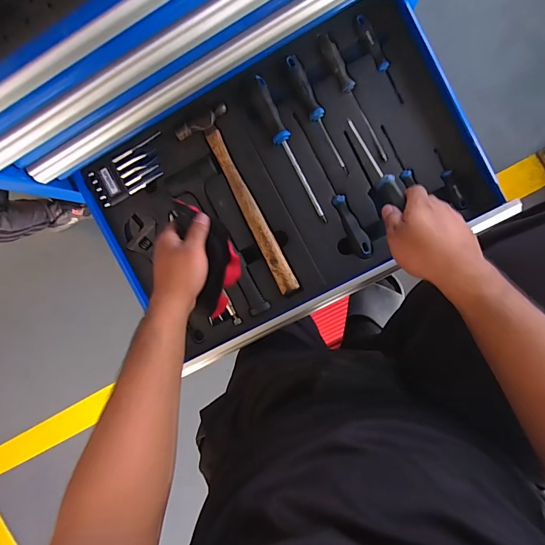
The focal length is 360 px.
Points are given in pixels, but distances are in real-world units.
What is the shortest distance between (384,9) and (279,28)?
18.2cm

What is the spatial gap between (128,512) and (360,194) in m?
0.503

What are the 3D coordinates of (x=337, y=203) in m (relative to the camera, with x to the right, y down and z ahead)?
(0.105, -0.112, 0.582)

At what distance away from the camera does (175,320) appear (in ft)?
1.348

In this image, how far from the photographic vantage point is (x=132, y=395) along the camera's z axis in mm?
358

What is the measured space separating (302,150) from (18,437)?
1.769 meters

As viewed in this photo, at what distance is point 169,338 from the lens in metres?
0.402

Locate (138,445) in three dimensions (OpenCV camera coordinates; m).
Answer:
(-0.126, 0.162, 0.335)

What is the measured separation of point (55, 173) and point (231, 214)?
0.277m

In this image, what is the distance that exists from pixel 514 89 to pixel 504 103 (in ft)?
0.165

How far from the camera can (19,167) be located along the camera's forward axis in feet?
1.673

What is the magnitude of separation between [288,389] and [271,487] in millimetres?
131

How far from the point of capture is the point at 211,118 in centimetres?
59.8

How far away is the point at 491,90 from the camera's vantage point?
121.4cm

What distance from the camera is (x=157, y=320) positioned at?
40.0 centimetres

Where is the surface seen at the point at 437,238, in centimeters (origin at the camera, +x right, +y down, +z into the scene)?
(16.4, -3.4, 35.5)

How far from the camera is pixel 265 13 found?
47.6cm

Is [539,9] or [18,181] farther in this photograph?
[539,9]

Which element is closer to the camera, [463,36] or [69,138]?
[69,138]

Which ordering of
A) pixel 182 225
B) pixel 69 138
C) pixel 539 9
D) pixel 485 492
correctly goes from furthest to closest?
pixel 539 9 → pixel 69 138 → pixel 182 225 → pixel 485 492

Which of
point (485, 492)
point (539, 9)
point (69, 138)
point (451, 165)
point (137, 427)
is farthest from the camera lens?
point (539, 9)

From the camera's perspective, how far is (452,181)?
0.562 metres

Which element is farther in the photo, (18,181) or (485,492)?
(18,181)
